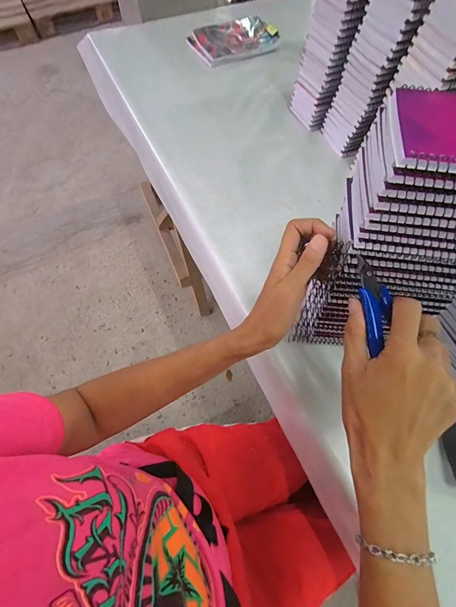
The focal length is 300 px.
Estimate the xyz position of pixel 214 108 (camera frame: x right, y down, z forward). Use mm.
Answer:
(-31, -432, 657)

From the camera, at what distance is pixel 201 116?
0.651m

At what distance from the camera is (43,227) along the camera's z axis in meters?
1.421

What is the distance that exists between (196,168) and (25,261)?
1.153 meters

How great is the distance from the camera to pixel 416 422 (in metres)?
0.218

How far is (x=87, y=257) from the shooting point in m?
1.387

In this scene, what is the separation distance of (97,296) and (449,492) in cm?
129.6

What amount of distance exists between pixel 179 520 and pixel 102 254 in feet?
4.305

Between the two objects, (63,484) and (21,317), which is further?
(21,317)

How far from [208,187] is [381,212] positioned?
0.412m

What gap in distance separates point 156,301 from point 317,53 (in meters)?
1.032

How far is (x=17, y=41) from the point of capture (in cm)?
183.1

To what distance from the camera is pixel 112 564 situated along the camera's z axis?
20.1 cm

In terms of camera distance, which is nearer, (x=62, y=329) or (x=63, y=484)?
(x=63, y=484)

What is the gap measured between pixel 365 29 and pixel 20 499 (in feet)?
2.374

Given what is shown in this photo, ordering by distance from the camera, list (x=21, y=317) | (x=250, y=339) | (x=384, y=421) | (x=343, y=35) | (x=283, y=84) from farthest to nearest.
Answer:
(x=21, y=317) > (x=283, y=84) > (x=343, y=35) > (x=250, y=339) > (x=384, y=421)

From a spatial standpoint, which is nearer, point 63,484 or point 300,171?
point 63,484

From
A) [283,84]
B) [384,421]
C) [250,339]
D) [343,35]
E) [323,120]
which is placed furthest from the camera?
[283,84]

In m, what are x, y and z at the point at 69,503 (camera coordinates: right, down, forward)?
(-0.120, 0.151, 0.224)

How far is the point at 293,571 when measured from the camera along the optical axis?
1.490 feet

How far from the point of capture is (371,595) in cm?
20.0

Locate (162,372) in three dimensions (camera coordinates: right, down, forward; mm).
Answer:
(-72, 75, 325)

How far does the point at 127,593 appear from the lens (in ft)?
0.699
